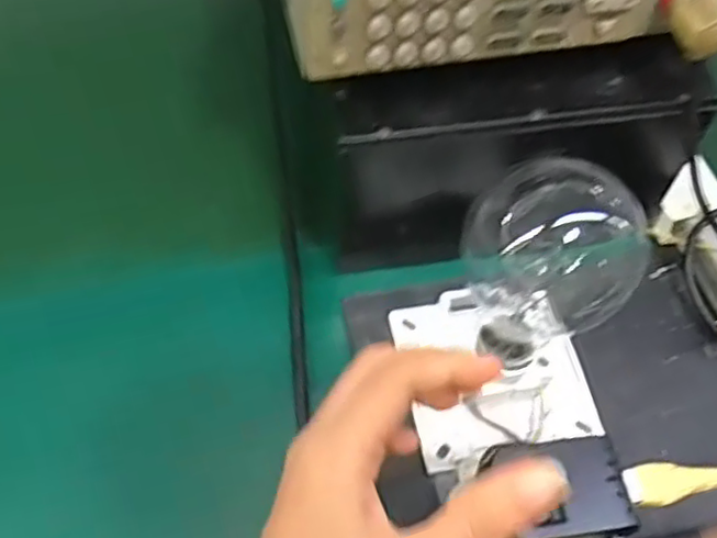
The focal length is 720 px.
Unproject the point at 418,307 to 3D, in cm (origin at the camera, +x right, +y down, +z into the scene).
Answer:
(3.2, 2.1, 37.8)

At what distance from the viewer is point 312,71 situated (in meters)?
0.299

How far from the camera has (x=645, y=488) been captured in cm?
25.9

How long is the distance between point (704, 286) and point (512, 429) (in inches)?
5.59

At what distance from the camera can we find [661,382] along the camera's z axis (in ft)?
1.197

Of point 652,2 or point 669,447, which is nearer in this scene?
point 652,2

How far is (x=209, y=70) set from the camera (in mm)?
618

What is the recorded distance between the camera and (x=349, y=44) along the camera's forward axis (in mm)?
292

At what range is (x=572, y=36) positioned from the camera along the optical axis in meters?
0.312

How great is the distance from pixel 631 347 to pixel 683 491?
12.5cm

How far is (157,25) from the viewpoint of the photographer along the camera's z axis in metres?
0.602

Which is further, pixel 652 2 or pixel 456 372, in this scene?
pixel 652 2

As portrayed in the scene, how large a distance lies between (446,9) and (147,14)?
0.386m

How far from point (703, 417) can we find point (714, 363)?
0.032 meters

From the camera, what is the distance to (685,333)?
14.94 inches

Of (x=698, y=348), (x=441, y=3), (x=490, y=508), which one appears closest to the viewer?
(x=490, y=508)

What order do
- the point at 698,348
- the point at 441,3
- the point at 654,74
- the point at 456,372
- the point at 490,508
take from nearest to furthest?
the point at 490,508 → the point at 456,372 → the point at 441,3 → the point at 654,74 → the point at 698,348

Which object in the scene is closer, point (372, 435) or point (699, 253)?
point (372, 435)

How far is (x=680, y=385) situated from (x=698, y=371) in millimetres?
14

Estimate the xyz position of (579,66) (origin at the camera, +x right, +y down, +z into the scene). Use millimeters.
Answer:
(104, -94, 342)

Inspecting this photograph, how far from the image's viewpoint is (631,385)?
362mm

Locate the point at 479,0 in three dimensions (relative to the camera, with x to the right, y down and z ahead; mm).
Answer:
(48, -105, 288)

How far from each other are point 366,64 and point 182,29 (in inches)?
14.35
